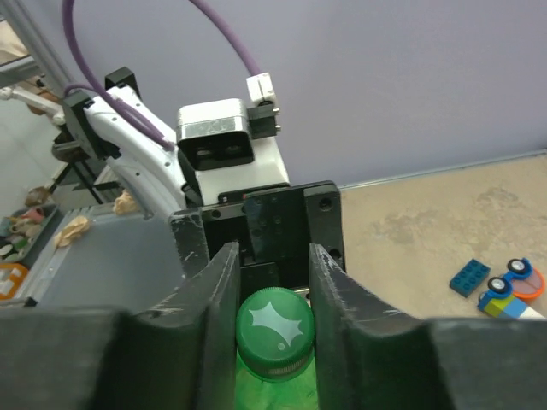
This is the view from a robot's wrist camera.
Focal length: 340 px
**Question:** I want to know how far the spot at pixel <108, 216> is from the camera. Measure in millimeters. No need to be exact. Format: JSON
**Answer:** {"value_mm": 914}

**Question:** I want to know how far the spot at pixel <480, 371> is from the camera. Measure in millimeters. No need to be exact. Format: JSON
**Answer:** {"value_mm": 30}

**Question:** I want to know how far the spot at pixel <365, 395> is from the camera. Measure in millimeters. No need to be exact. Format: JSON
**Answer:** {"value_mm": 43}

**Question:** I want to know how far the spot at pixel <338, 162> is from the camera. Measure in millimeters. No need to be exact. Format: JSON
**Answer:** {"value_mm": 809}

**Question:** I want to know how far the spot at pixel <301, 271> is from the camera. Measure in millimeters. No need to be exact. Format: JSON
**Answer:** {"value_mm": 239}

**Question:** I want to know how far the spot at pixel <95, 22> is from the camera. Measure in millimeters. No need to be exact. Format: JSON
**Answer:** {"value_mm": 596}

